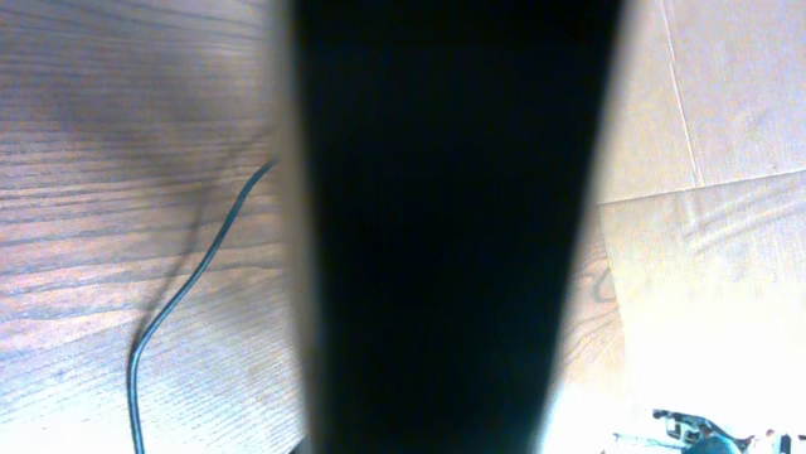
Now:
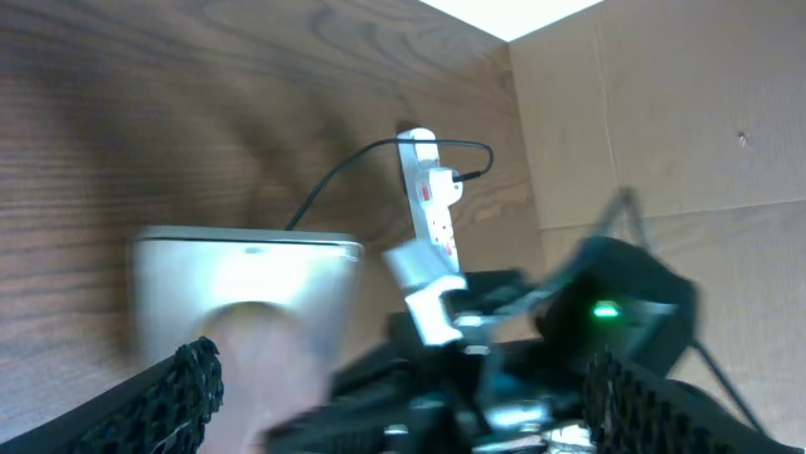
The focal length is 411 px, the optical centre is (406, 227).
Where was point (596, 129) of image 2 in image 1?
[660, 81]
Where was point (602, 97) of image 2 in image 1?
[667, 43]
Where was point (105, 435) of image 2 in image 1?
on the gripper
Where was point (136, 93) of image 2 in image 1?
[92, 64]
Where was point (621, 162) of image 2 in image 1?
[694, 118]
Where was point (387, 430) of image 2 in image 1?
out of view
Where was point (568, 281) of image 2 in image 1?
moved
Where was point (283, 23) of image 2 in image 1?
out of view
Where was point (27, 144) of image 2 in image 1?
out of view
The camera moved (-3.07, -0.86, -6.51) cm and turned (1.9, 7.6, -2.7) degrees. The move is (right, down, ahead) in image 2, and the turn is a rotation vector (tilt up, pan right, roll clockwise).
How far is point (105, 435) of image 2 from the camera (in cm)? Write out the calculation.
Match in image 1: it moves with the camera, so can't triangulate
Depth ≈ 6.6 cm
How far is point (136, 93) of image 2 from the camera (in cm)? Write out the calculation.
Match in image 1: (92, 64)
Lens distortion: small
With the camera's turn undone = (92, 64) rotated by (-1.9, -7.6, 2.7) degrees = (10, 44)
Disparity in x = 10 - 136 = -126 px
Pixels from centre = 10 - 406 = -396 px
Depth = (focal length * move right - pixels from centre * move ahead) / disparity = (411 * (-3.07) - (-396) * (-6.51)) / (-126) = (-1261.77 - 2577.96) / (-126) = -3839.73 / (-126) = 30.5 cm
